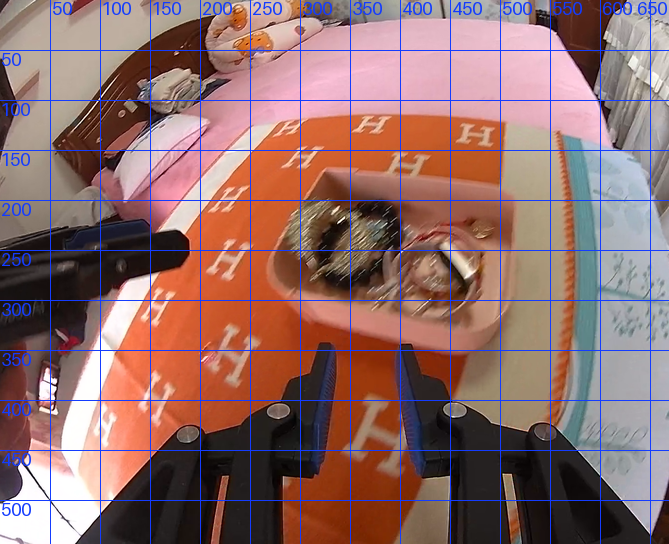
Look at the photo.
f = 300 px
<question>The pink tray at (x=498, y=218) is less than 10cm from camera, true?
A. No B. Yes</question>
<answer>A</answer>
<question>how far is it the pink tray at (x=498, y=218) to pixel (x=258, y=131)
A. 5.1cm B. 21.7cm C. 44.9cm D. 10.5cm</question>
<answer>C</answer>
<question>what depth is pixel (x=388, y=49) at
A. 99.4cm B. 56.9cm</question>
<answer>A</answer>
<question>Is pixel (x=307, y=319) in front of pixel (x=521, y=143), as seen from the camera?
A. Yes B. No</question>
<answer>A</answer>
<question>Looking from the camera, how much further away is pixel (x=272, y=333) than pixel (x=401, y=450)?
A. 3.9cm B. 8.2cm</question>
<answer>B</answer>
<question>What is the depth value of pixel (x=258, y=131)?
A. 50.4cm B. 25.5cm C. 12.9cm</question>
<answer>A</answer>
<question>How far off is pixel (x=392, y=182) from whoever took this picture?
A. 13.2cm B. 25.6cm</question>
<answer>B</answer>
